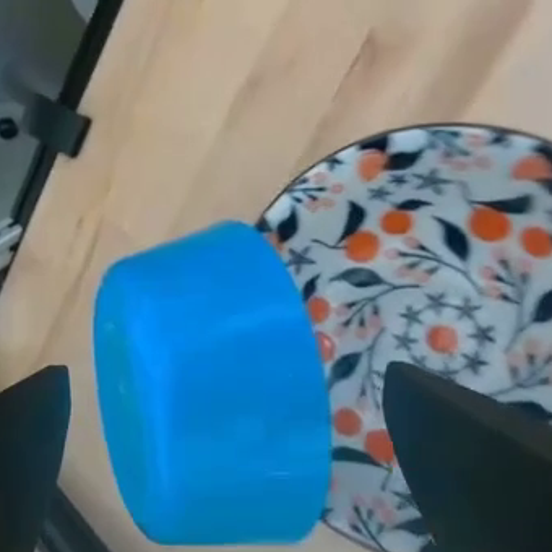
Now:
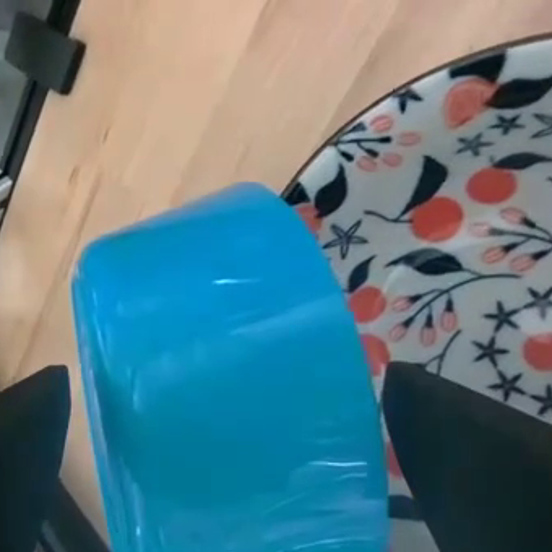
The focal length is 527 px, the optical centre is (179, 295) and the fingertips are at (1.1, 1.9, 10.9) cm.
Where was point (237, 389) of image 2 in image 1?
[227, 358]
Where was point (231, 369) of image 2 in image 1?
[223, 344]
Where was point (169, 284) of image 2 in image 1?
[180, 287]
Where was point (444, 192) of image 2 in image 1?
[365, 226]
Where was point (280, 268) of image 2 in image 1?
[255, 274]
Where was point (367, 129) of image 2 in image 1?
[309, 181]
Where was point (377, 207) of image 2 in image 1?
[320, 236]
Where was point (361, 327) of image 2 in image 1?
[314, 326]
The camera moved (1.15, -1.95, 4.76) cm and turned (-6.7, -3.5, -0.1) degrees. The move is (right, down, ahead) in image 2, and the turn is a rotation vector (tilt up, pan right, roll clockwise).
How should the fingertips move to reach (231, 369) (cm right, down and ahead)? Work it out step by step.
In image 1: (223, 344)
Lens distortion: small
Without the rotation = (223, 344) rotated by (6.7, 3.5, 0.1) degrees = (255, 282)
Shift in y = 282 − 369 = -87 px
Pixels from centre = 282 − 295 = -13 px
Depth = (focal length × move down − pixels from centre × move ahead) ÷ shift = (527 × (-1.95) − (-13) × 4.76) ÷ (-87) = (-1027.65 − (-61.88)) ÷ (-87) = -965.77 ÷ (-87) = 11.1 cm
Right of the camera = (x − centre x) × depth ÷ focal length = (231 − 179) × 11.1 ÷ 527 = 1.1 cm
Down from the camera = (y − centre y) × depth ÷ focal length = (369 − 295) × 11.1 ÷ 527 = 1.6 cm
From the fingertips = (right, down, depth) − fingertips = (1.1, 1.6, 11.1) − (1.1, 1.9, 10.9) = (0.0, -0.3, 0.2) cm
Between the fingers? yes
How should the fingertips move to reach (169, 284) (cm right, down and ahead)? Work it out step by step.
In image 1: (180, 287)
Lens distortion: small
Without the rotation = (180, 287) rotated by (6.7, 3.5, 0.1) degrees = (212, 225)
Shift in y = 225 − 284 = -59 px
Pixels from centre = 225 − 295 = -70 px
Depth = (focal length × move down − pixels from centre × move ahead) ÷ shift = (527 × (-1.95) − (-70) × 4.76) ÷ (-59) = (-1027.65 − (-333.2)) ÷ (-59) = -694.45 ÷ (-59) = 11.8 cm
Right of the camera = (x − centre x) × depth ÷ focal length = (169 − 179) × 11.8 ÷ 527 = -0.2 cm
Down from the camera = (y − centre y) × depth ÷ focal length = (284 − 295) × 11.8 ÷ 527 = -0.2 cm
From the fingertips = (right, down, depth) − fingertips = (-0.2, -0.2, 11.8) − (1.1, 1.9, 10.9) = (-1.3, -2.1, 0.9) cm
Between the fingers? no
